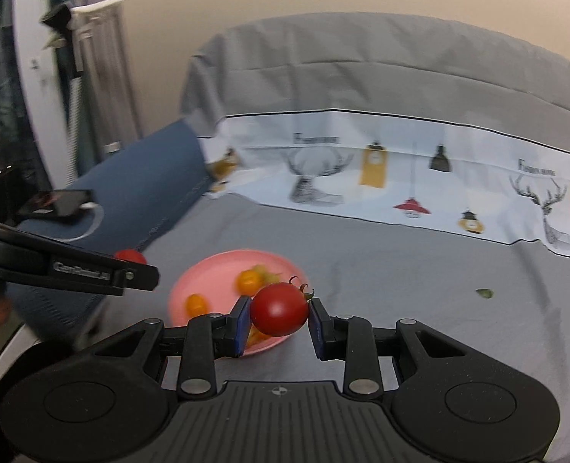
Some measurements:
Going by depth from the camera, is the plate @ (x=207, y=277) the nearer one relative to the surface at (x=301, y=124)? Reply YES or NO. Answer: YES
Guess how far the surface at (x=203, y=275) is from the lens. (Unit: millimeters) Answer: Seen from the camera, the surface at (x=203, y=275) lies at a depth of 446 millimeters.
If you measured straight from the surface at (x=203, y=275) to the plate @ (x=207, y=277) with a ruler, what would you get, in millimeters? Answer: In the real scene, the surface at (x=203, y=275) and the plate @ (x=207, y=277) are separated by 7 millimeters, point to point.
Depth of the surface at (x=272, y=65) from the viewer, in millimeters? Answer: In camera coordinates, the surface at (x=272, y=65) has a depth of 638 millimeters.
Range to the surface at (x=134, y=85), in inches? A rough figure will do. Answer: The distance between the lens and the surface at (x=134, y=85) is 37 inches.
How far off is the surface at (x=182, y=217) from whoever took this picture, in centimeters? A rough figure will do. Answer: The estimated depth of the surface at (x=182, y=217) from the camera is 61 centimeters.
